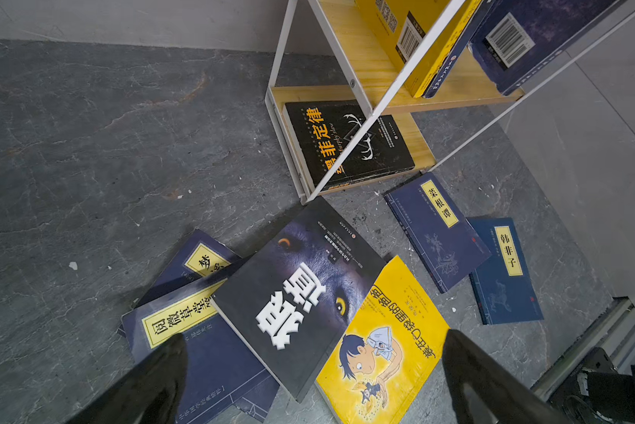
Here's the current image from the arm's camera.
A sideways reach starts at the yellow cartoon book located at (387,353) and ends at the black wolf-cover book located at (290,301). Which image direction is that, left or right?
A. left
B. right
A
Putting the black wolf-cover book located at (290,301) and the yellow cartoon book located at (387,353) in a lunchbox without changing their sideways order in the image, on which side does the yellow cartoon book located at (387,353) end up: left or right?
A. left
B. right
B
